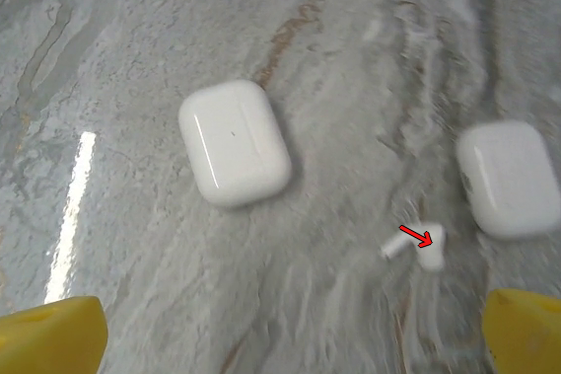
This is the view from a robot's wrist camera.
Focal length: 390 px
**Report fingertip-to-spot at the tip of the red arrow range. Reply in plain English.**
About 106 mm straight-line.

